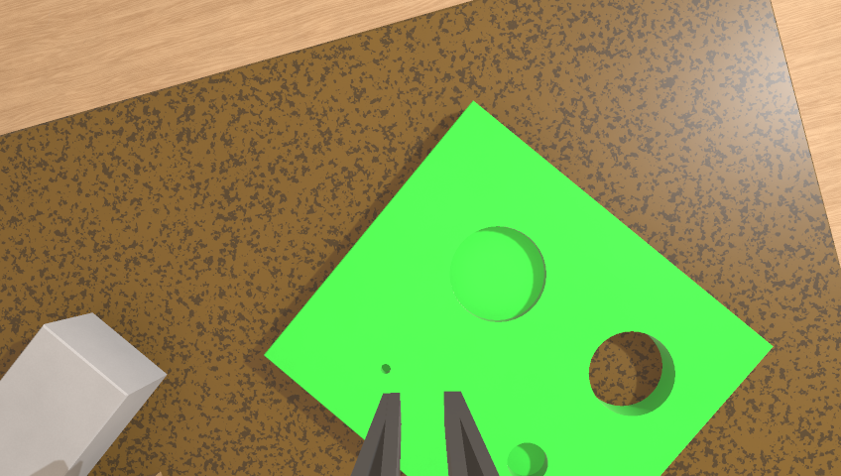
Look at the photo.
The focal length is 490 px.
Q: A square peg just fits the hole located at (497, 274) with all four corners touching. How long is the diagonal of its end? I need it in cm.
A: 5.0
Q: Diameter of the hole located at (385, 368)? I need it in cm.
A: 0.5
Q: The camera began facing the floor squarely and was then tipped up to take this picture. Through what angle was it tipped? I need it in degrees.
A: 2
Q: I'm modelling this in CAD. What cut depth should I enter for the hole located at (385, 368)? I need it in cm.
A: 0.5
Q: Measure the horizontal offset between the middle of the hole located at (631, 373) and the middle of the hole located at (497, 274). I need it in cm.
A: 8.5
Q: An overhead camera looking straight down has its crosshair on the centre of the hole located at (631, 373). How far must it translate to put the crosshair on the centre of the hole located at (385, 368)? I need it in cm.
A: 12.7
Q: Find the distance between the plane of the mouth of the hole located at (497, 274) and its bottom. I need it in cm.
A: 0.6
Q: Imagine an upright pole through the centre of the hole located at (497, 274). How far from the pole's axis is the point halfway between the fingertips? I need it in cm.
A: 3.7
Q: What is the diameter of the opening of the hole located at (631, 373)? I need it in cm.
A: 4.4
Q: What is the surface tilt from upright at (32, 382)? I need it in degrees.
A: 90
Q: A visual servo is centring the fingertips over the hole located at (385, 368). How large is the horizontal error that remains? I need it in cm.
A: 4.3
